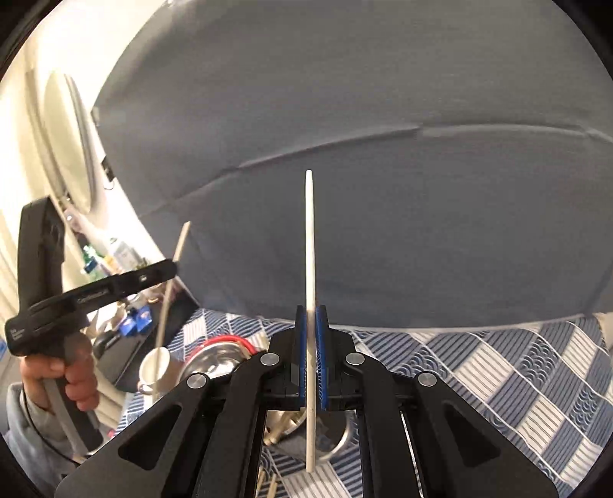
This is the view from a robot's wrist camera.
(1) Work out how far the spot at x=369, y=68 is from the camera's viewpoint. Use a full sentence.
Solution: The range from the camera to the spot at x=369, y=68 is 151 mm.
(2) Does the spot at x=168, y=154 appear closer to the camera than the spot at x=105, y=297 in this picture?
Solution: No
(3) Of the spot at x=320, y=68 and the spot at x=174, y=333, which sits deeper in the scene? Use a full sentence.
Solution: Of the spot at x=320, y=68 and the spot at x=174, y=333, the one sitting further away is the spot at x=174, y=333.
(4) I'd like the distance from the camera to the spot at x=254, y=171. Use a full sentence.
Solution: In this image, the depth of the spot at x=254, y=171 is roughly 265 mm.
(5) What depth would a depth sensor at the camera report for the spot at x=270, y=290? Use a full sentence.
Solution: The camera is separated from the spot at x=270, y=290 by 419 mm.
